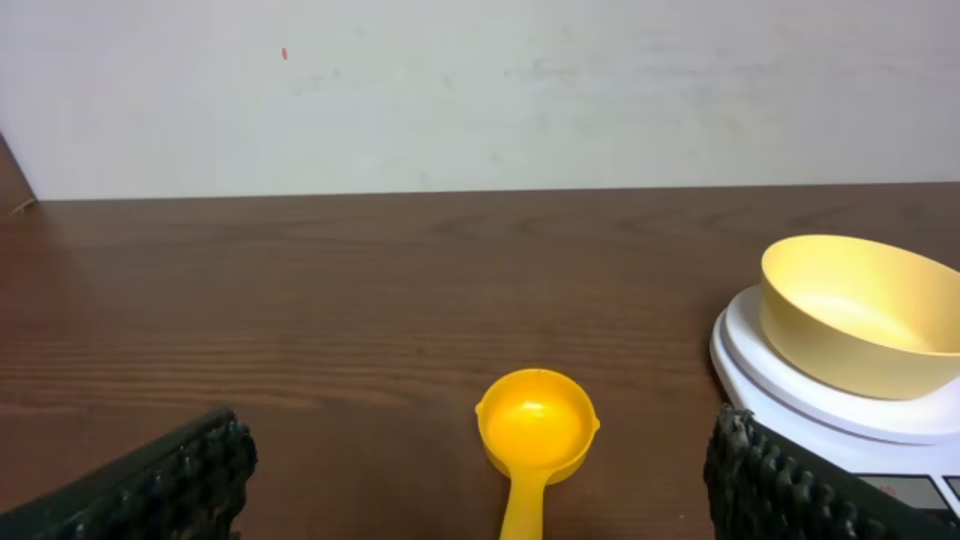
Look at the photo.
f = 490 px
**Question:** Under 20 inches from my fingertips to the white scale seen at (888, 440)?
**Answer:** yes

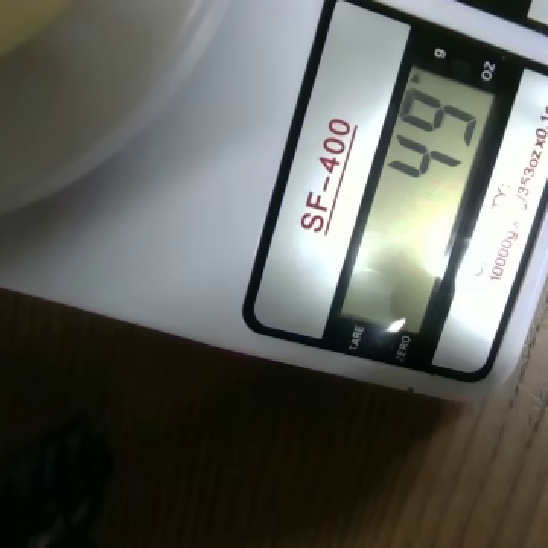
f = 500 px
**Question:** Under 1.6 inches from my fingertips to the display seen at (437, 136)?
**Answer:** no

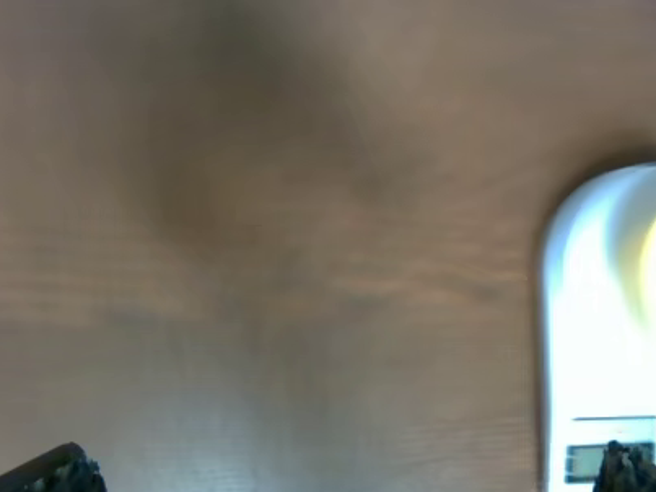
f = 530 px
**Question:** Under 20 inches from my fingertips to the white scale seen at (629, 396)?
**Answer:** yes

